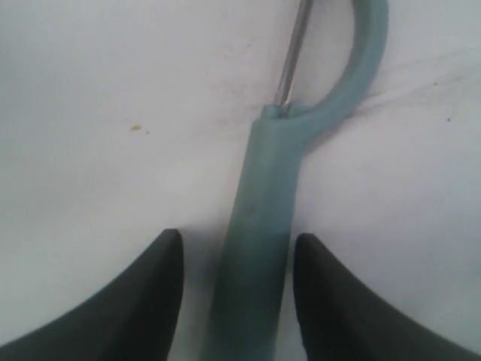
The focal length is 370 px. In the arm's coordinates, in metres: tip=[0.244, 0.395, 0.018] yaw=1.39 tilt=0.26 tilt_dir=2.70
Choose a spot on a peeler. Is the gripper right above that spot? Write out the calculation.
Peeler: at (264, 188)
Where the gripper would land: (244, 269)
Gap right in the image: about 0.006 m
Gap up in the image: about 0.027 m
Image right, in the arm's axes = (cos(yaw), sin(yaw)) = (cos(1.39), sin(1.39)) = (0.180, 0.984)
Image up, in the arm's axes = (-sin(yaw), cos(yaw)) = (-0.984, 0.180)
Move = gap right * image right + gap up * image up = 0.006 * (0.180, 0.984) + 0.027 * (-0.984, 0.180) = (-0.025, 0.011) m
Target = tip + move = (0.244, 0.395) + (-0.025, 0.011) = (0.219, 0.406) m
Distance to move = sqrt((-0.025)^2 + 0.011^2) = 0.027 m
Lined up (within 0.02 m)? 0.027 >= 0.02, so no
